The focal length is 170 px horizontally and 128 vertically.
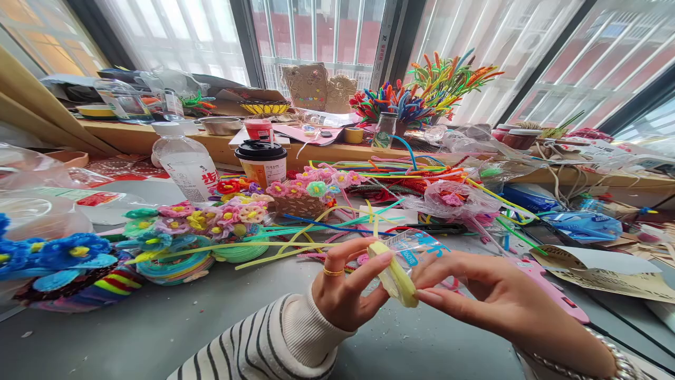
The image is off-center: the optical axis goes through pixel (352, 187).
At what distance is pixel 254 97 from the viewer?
0.75 m

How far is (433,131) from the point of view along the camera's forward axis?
0.69 metres

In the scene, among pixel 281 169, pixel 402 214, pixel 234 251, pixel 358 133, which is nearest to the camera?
pixel 234 251

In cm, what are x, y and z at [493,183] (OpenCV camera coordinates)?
(39.2, -1.4, 46.4)

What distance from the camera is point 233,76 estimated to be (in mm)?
882

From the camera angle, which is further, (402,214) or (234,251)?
(402,214)

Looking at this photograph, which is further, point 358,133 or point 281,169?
point 358,133

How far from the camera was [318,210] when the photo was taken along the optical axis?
336 millimetres

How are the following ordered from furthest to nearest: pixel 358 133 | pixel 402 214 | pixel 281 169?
pixel 358 133
pixel 402 214
pixel 281 169

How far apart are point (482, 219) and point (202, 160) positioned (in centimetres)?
56.7

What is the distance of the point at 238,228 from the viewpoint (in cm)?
23.5

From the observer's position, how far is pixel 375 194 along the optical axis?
18.33 inches

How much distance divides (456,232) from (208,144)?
2.668 ft

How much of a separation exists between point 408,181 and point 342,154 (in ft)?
0.66

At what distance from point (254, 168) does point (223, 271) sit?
22.0 cm

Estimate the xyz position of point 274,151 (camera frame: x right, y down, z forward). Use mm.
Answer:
(-143, -88, 308)

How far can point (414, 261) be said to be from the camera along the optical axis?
13.0cm

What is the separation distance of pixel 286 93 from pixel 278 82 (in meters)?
0.08

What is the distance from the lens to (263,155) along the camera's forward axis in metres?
0.30

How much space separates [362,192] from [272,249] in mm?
288

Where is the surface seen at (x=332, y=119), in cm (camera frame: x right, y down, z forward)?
(-8.9, -40.2, 74.6)

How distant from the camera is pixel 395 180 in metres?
0.43
